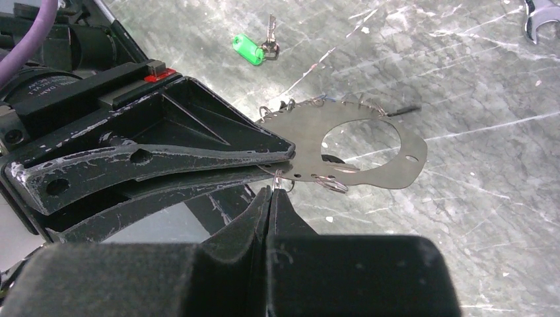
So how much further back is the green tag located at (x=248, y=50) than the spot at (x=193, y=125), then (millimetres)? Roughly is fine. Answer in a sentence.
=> In this image, the green tag located at (x=248, y=50) is behind the spot at (x=193, y=125) by roughly 205 mm.
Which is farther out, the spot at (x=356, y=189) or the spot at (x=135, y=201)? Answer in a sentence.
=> Comparing the spot at (x=135, y=201) and the spot at (x=356, y=189), the more distant object is the spot at (x=356, y=189).
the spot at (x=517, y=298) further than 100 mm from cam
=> Yes.
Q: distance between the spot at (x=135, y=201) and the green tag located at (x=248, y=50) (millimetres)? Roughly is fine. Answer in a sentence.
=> In the real scene, the spot at (x=135, y=201) and the green tag located at (x=248, y=50) are separated by 275 mm, point to point.
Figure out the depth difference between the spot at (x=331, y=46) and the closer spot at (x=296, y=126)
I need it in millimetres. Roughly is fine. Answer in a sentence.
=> In this image, the spot at (x=331, y=46) is behind the spot at (x=296, y=126) by roughly 133 mm.
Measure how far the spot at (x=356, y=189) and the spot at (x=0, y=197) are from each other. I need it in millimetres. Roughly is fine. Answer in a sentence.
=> The actual distance between the spot at (x=356, y=189) and the spot at (x=0, y=197) is close to 334 mm.
